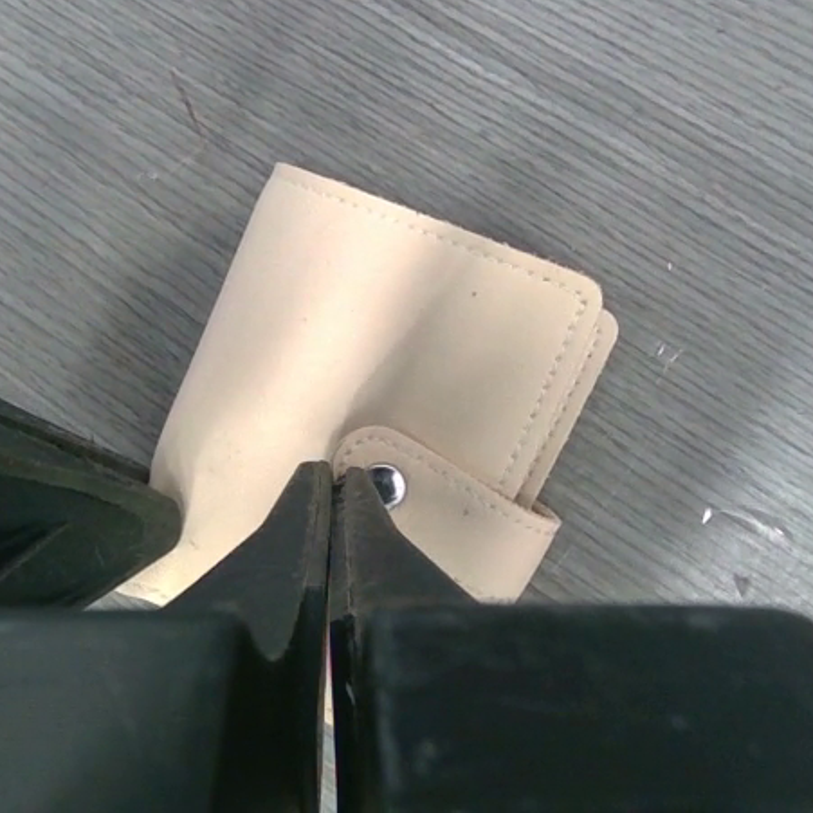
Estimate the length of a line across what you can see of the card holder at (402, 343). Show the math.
True size ≈ 7.8 cm
Edge pixels: (188, 373), (535, 494)
Size in pixels = √((535 - 188)² + (494 - 373)²) = 367 px
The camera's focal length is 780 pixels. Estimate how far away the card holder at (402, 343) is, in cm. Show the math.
Depth = focal length × true size / size in pixels = 780 × 7.8 / 367 = 16.6 cm
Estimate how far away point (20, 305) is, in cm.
19.3
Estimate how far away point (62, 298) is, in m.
0.190
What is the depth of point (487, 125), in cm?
16.4
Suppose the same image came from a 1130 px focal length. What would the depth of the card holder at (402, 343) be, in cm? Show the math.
Depth = focal length × true size / size in pixels = 1130 × 7.8 / 367 = 24.0 cm
